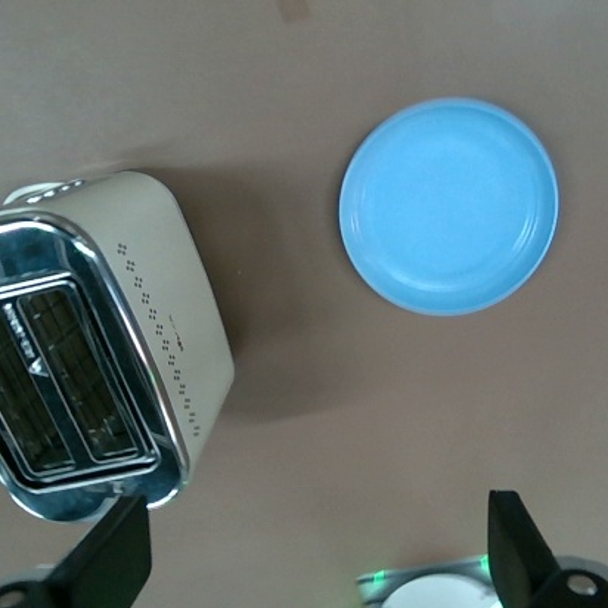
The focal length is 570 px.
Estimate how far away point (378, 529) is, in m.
0.681
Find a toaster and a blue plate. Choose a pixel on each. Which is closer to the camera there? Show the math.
Toaster: at (61, 306), depth ≈ 41.0 cm
Blue plate: at (450, 188), depth ≈ 52.9 cm
Depths: 41.0 < 52.9
Answer: toaster
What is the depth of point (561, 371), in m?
0.603
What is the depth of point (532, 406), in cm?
61.9
